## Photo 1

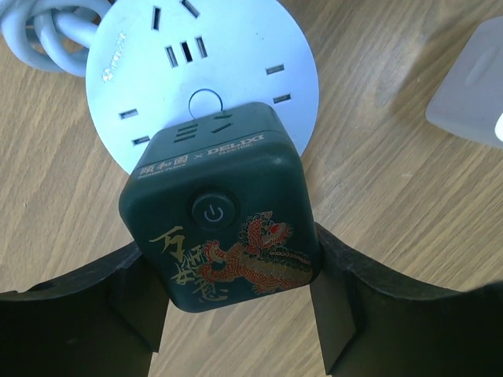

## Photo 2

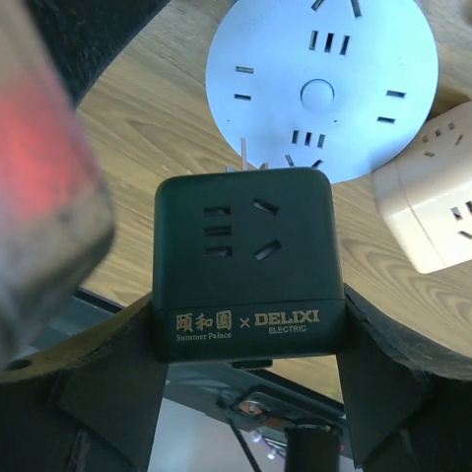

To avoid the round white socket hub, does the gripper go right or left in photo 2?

Left

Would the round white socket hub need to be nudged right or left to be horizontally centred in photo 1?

Right

